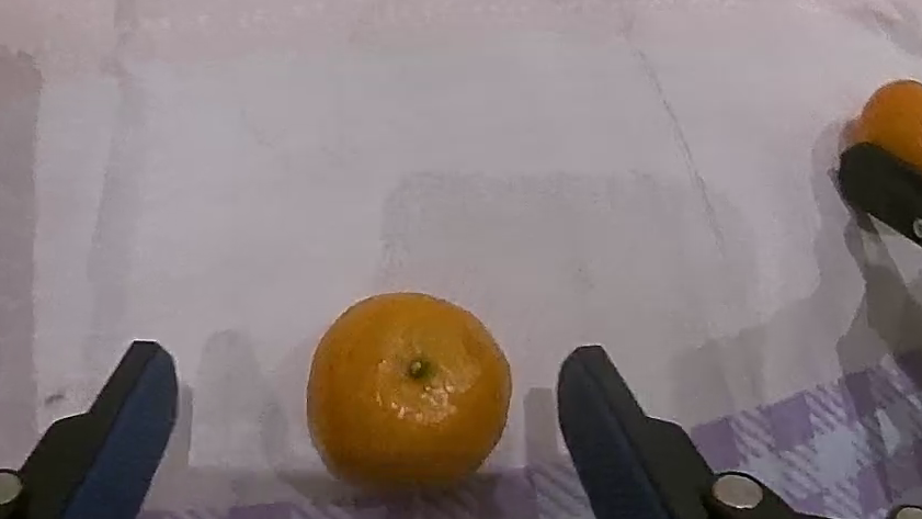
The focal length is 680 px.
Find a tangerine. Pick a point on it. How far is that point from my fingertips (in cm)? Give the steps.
Where the fingertips would meet: at (362, 350), depth ≈ 13.1 cm
Tangerine: at (407, 385), depth ≈ 11.5 cm
Ahead = object depth − fingertip depth = 11.5 − 13.1 = -1.6 cm
Right of the fingertips ≈ 0.8 cm
Down from the fingertips ≈ 0.2 cm
Distance = √(ahead² + right² + down²) = √((-1.6)² + 0.8² + 0.2²) = 1.8 cm
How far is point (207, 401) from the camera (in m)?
0.140
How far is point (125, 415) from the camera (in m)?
0.092
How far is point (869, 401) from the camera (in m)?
0.140
